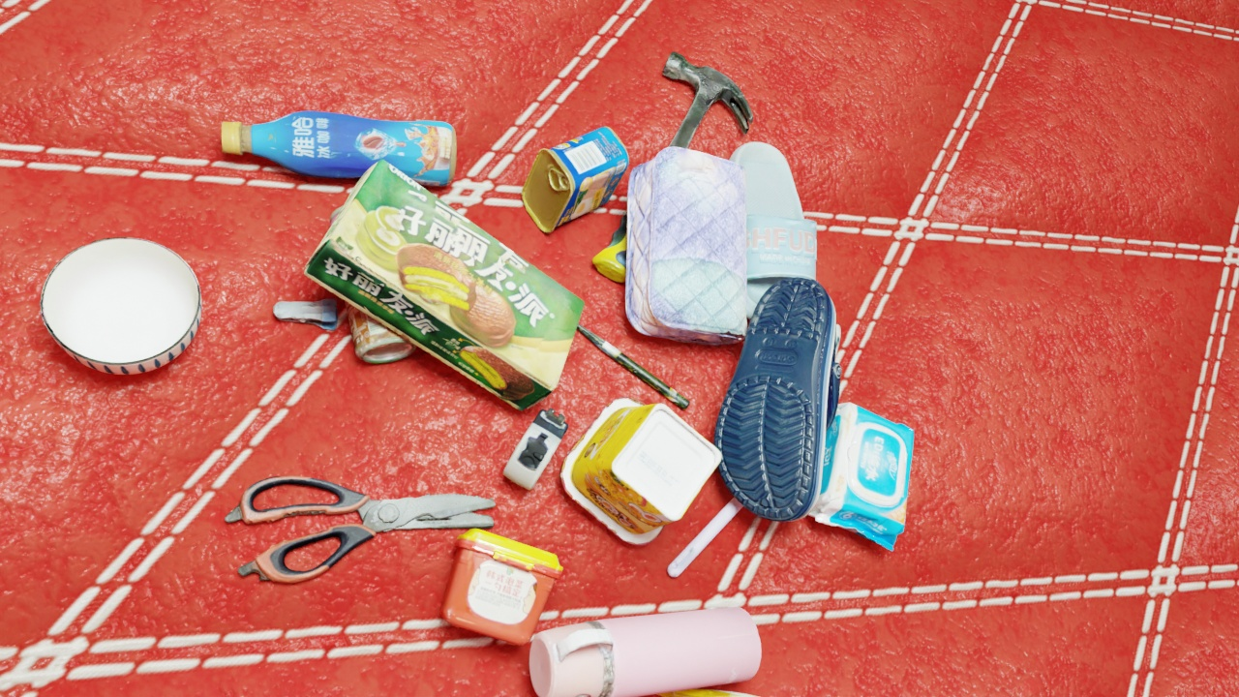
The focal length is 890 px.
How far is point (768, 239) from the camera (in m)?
0.965
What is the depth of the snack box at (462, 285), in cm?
81.2
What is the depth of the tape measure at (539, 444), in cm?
81.5
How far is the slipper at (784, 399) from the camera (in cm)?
89.5
